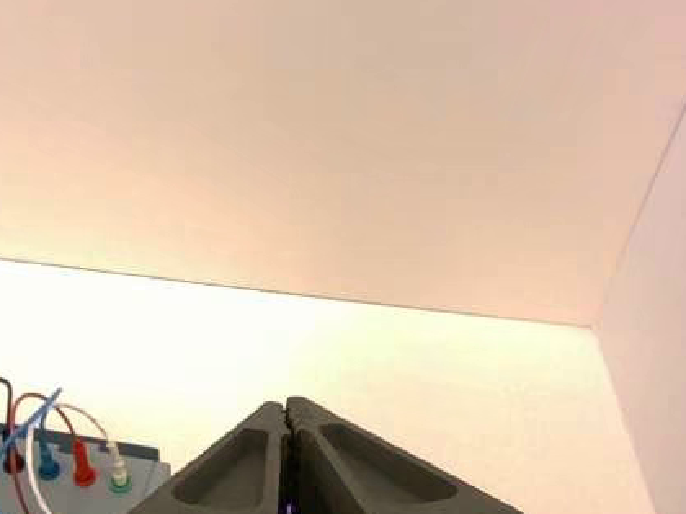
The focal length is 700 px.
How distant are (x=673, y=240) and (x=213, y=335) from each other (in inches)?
14.60

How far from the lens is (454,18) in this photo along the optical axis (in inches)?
20.82

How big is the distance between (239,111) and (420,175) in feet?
0.518

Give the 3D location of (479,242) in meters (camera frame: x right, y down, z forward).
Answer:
(0.115, -0.012, 0.628)

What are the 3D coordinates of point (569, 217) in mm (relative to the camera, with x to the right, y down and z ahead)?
(186, -32, 616)

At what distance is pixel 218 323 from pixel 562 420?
295 mm

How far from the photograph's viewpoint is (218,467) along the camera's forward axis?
9.8 cm

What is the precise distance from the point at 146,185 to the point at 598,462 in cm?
42.9

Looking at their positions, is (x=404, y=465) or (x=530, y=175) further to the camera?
(x=530, y=175)

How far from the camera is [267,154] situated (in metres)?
0.582

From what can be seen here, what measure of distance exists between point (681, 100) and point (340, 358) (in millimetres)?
325

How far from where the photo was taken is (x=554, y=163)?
58.9cm

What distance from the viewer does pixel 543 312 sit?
668 millimetres

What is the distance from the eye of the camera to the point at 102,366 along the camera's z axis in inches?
21.44

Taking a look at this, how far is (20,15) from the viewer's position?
52.1 centimetres

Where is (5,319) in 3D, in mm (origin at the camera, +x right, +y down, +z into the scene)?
(-297, 54, 576)

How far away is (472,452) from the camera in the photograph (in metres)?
0.533

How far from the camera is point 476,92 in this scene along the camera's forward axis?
0.557 m

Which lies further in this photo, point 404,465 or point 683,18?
point 683,18

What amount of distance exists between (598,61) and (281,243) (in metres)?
0.286
